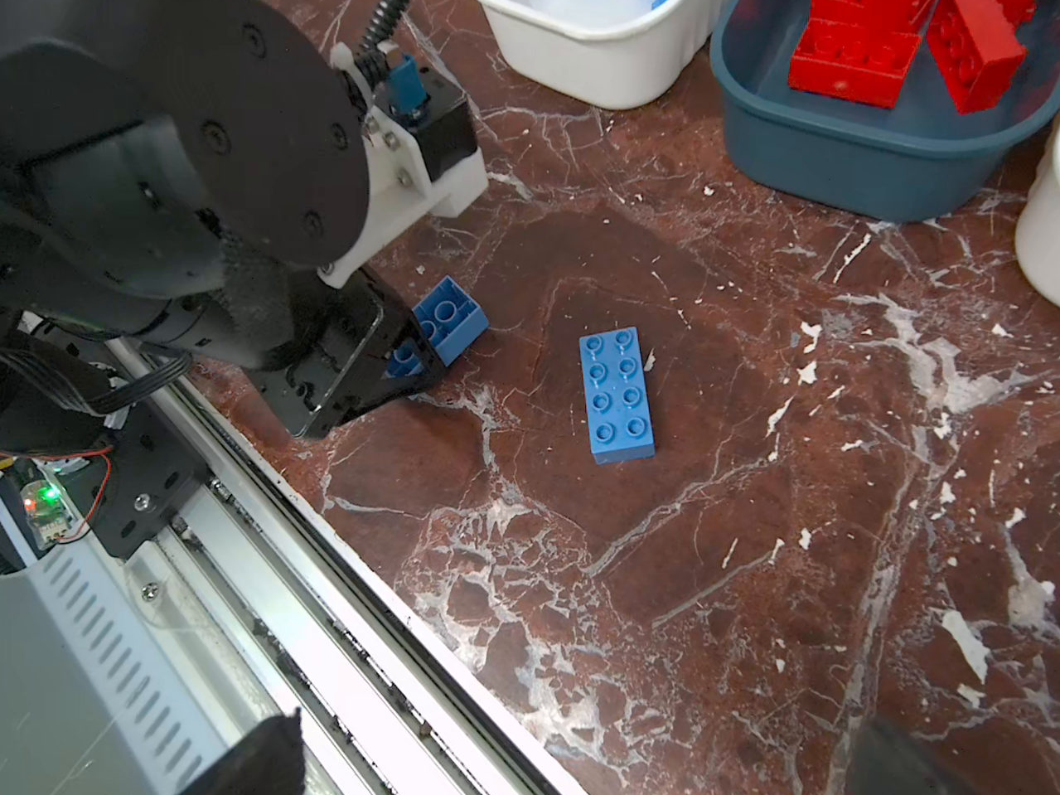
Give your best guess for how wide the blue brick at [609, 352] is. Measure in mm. approximately 31 mm
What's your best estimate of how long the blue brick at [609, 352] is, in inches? approximately 2.6 in
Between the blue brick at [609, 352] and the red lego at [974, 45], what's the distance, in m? approximately 0.252 m
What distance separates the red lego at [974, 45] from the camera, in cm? approximately 30.3 cm
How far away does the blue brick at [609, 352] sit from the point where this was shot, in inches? approximately 11.9 in
